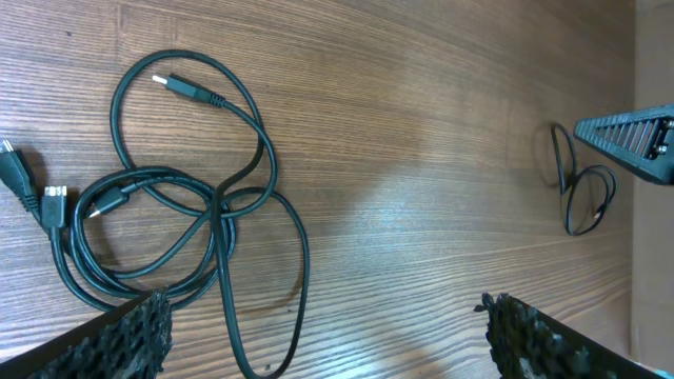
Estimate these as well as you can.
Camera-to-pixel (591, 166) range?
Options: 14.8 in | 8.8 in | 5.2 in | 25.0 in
25.0 in
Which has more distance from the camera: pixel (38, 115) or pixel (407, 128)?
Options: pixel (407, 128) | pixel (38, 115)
pixel (407, 128)
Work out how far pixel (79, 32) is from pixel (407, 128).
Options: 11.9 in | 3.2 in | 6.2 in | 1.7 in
11.9 in
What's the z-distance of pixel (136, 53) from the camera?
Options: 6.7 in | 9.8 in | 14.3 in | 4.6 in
9.8 in
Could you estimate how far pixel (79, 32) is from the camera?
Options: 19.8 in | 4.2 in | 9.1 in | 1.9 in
9.1 in
